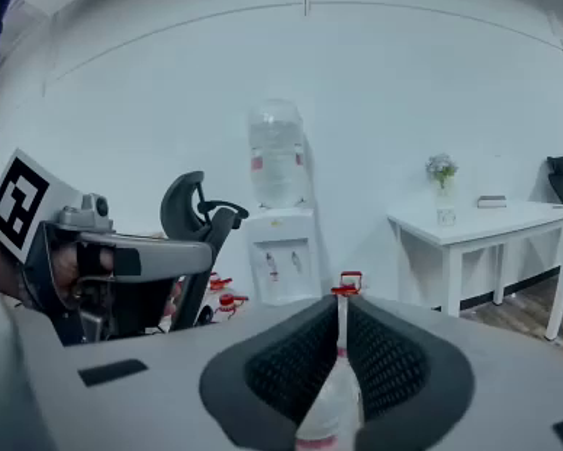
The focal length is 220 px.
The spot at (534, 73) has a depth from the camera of 29.0 inches.
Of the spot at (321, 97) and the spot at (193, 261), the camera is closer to the spot at (193, 261).
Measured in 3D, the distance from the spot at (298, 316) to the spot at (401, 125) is 53.7 inches.
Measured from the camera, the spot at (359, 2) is 37.6 inches away.
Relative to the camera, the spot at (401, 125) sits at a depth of 42.7 inches.
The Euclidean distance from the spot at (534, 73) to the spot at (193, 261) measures 98.3 inches.
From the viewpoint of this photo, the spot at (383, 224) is 48.3 inches away.
